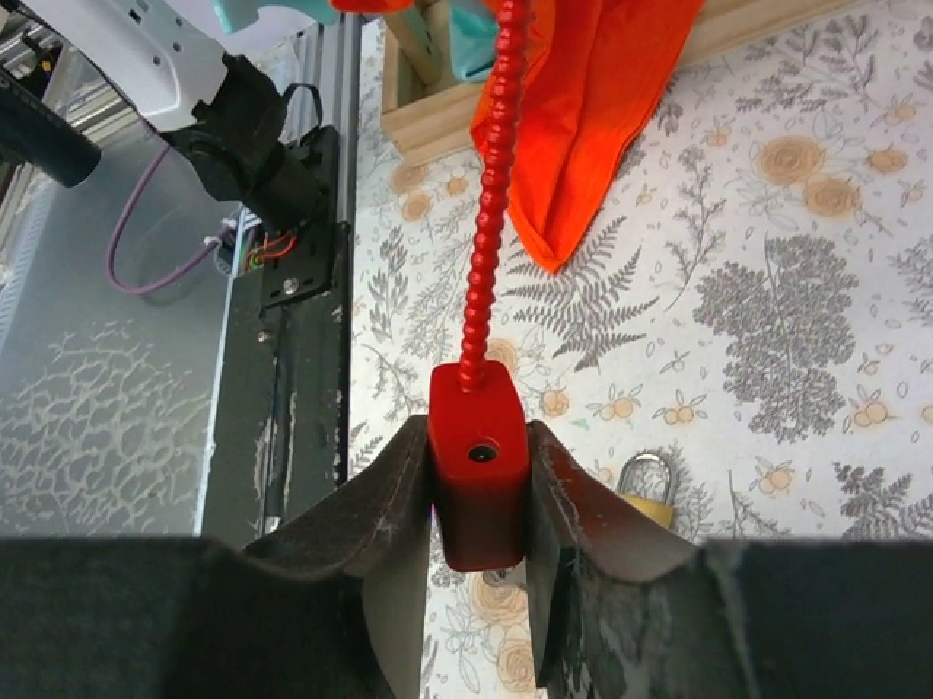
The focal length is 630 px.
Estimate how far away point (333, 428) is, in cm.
46.5
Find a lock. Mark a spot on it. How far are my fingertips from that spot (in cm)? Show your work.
Where the fingertips would meet: pixel (479, 434), depth ≈ 14.9 cm
Lock: pixel (646, 459), depth ≈ 36.1 cm
Forward = object depth − fingertip depth = 36.1 − 14.9 = 21.2 cm
Right of the fingertips ≈ 9.5 cm
Down from the fingertips ≈ 4.1 cm
Total distance = √(forward² + right² + down²) = √(21.2² + 9.5² + 4.1²) = 23.6 cm
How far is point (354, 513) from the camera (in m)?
0.09
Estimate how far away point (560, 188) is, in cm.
46.8
